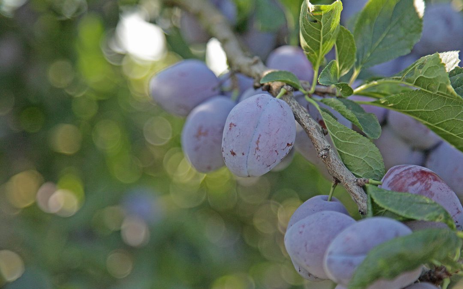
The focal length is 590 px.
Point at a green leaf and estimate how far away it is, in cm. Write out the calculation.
Location: (410, 205)
Edge pixels: (366, 189), (454, 221)
Span in pixels = √((454 - 366)² + (221 - 189)²) = 94 px
Physical span ≈ 4.3 cm
Distance from the camera = focal length × physical span / span in pixels = 590 × 4.3 / 94 = 27.0 cm
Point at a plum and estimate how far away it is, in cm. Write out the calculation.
Location: (360, 247)
Edge pixels: (324, 257), (410, 232)
Span in pixels = √((410 - 324)² + (257 - 232)²) = 90 px
Physical span ≈ 4.0 cm
Distance from the camera = focal length × physical span / span in pixels = 590 × 4.0 / 90 = 26.2 cm
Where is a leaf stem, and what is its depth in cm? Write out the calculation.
Location: (314, 78)
Edge pixels: (311, 93), (318, 63)
Span in pixels = √((318 - 311)² + (93 - 63)²) = 31 px
Physical span ≈ 1.9 cm
Distance from the camera = focal length × physical span / span in pixels = 590 × 1.9 / 31 = 36.2 cm
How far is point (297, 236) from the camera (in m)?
0.288
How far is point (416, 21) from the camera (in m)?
0.378
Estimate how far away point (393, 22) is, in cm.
38.4
